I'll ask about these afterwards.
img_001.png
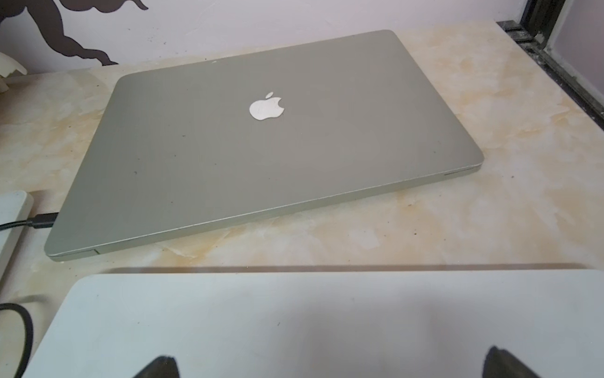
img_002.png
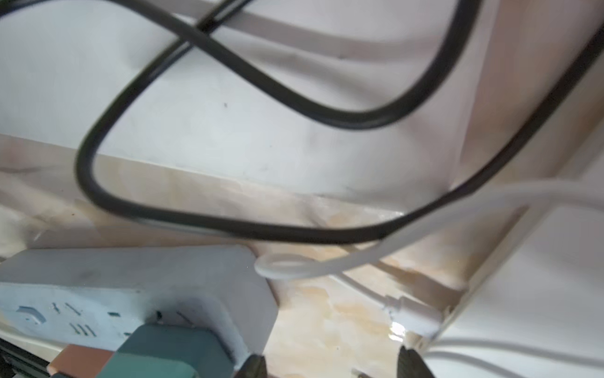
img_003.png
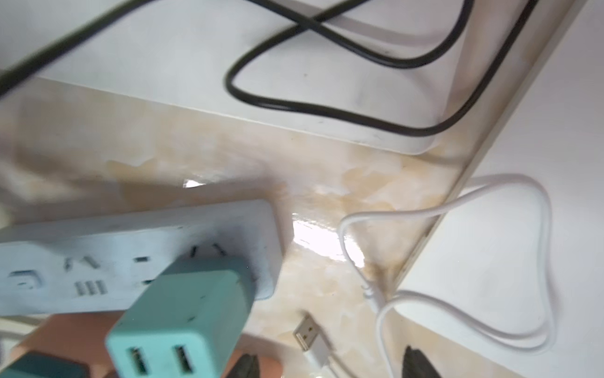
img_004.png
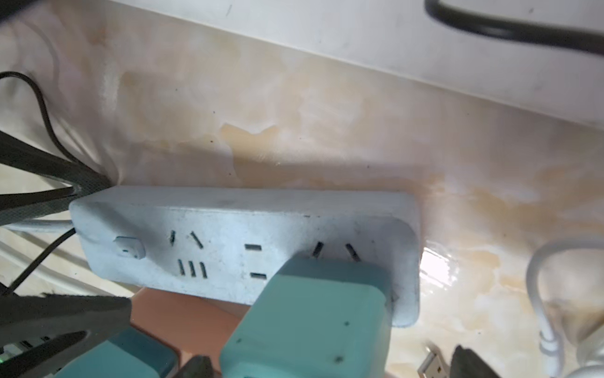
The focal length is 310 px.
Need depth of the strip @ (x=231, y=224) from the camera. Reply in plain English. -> I'd estimate 13.2 cm.
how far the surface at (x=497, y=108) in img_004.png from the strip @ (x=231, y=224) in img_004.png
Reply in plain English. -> That's roughly 10.8 cm.
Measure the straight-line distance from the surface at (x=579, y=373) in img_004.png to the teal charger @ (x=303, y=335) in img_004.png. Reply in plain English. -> approx 10.9 cm
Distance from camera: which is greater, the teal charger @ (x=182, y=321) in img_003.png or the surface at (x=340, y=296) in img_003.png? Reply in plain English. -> The surface at (x=340, y=296) in img_003.png sits farther back.
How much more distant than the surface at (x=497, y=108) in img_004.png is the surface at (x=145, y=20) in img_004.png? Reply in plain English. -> Roughly 4.8 cm.
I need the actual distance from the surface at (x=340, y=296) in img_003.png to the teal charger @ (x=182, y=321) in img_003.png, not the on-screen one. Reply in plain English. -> 9.4 cm or so.
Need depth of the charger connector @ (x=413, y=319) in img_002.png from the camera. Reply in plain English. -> I'd say 10.7 cm.
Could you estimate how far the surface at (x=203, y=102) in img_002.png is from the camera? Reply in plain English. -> 9.0 cm.
